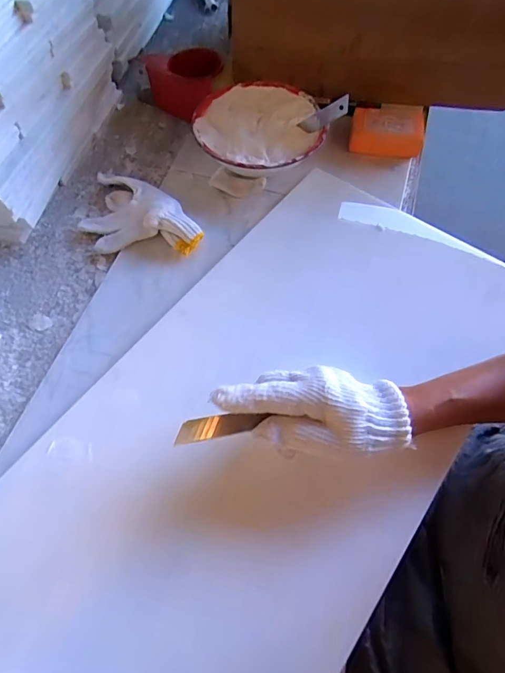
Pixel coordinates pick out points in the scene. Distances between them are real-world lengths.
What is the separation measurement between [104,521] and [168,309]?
212 millimetres

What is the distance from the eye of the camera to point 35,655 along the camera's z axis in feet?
0.926

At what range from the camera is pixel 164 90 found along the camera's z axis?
60.3cm

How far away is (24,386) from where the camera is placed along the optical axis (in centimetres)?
42.7

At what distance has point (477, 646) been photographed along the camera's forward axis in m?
0.327

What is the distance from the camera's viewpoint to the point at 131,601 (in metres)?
0.317

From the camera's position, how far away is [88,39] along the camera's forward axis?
54.8 cm

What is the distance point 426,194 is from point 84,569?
1552 mm

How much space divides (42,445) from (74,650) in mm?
161

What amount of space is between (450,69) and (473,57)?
0.091 ft

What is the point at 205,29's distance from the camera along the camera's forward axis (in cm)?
73.3

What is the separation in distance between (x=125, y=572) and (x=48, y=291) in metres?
0.312

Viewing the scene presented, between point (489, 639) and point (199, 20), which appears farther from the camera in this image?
point (199, 20)

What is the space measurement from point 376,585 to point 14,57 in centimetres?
63.1

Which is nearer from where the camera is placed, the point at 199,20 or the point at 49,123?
the point at 49,123

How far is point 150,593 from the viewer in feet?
1.060

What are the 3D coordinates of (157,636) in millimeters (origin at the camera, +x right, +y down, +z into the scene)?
(-69, 219, 307)

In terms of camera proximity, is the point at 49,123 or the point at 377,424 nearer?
the point at 377,424

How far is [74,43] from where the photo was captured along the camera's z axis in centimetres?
52.6

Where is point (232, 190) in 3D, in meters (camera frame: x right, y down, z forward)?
(-0.025, -0.186, 0.532)

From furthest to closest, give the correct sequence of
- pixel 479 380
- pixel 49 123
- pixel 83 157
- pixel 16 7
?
pixel 83 157 > pixel 49 123 > pixel 16 7 > pixel 479 380

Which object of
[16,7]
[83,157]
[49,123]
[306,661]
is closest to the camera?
[306,661]

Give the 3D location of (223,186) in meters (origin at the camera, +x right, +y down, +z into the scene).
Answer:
(-0.037, -0.191, 0.533)
